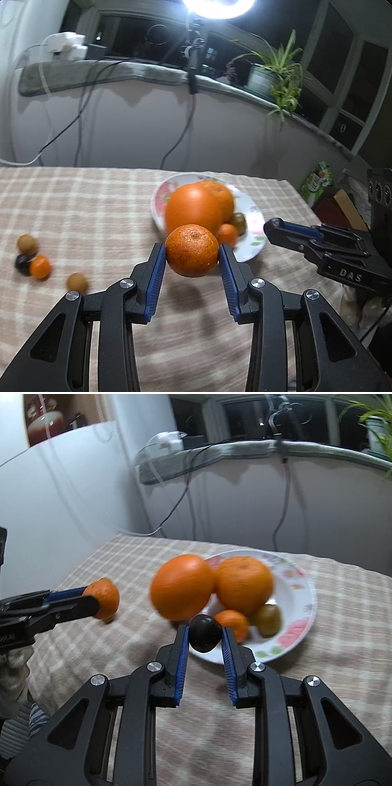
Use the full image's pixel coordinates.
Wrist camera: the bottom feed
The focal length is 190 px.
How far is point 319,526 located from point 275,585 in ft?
0.877

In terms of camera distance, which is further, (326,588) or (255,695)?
(326,588)

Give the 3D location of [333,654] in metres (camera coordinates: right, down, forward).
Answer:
(0.150, 0.072, 0.154)

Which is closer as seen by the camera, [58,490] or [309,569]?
[309,569]

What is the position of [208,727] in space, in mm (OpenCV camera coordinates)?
(11, 129, 138)

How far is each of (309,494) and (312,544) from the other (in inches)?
5.12

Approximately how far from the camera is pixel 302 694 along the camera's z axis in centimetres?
6.1

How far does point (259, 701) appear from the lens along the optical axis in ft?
0.206

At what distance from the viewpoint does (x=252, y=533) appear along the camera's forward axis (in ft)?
1.555

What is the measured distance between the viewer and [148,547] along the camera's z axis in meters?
0.420

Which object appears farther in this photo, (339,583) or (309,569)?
(309,569)

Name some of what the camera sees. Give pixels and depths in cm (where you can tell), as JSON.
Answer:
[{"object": "small orange fruit", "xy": [234, 622]}, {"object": "flowery plate", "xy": [298, 632], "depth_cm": 16.0}, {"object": "small dark fruit", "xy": [204, 632], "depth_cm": 11.3}]

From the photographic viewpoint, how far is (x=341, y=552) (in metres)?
0.354

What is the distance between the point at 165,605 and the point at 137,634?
0.097m

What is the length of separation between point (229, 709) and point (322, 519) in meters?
0.427

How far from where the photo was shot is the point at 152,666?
0.260ft

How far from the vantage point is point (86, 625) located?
0.903ft

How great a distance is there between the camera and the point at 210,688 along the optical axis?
0.168 meters
